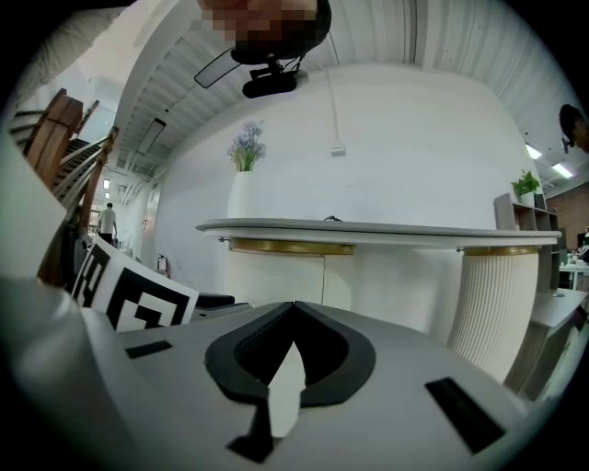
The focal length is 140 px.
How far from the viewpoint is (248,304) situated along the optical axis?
18.3 centimetres

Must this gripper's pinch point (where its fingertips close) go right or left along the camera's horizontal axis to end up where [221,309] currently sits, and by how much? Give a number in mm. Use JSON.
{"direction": "left", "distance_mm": 86}

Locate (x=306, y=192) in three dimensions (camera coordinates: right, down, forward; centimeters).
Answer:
(7.5, -24.8, 83.1)

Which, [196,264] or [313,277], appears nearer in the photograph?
[313,277]

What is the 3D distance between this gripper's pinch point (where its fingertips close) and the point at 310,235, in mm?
110

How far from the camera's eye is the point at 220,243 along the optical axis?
1074 mm

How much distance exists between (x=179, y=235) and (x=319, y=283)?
1.818 metres

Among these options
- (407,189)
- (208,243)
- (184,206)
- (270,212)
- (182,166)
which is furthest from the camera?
(182,166)

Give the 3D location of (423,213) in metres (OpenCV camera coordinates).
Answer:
(0.674, -0.100, 0.568)

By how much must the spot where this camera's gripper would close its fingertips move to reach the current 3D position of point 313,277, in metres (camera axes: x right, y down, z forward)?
(0.042, 0.031, 0.149)

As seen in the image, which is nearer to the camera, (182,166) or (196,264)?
(196,264)

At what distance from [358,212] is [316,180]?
0.322 metres

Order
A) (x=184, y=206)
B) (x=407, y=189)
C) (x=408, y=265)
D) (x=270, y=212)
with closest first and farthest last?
(x=408, y=265)
(x=407, y=189)
(x=270, y=212)
(x=184, y=206)

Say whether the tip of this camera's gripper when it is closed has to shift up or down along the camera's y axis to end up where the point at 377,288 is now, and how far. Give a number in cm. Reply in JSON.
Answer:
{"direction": "down", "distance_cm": 21.6}

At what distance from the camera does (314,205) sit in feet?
2.637

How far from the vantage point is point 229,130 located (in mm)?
1294

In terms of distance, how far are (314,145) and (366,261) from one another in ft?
2.634

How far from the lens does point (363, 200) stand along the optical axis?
70.2 centimetres

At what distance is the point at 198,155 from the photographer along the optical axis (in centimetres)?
149.8

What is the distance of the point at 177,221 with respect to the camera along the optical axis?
146.8 cm

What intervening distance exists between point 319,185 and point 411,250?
0.613 m

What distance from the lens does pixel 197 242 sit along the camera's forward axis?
1.212 meters

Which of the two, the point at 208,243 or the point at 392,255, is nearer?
the point at 392,255

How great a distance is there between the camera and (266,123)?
1071 millimetres

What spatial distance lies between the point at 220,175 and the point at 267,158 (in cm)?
54.9

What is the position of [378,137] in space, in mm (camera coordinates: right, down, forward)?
(529, -603, 695)

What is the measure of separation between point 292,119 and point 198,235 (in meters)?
1.376
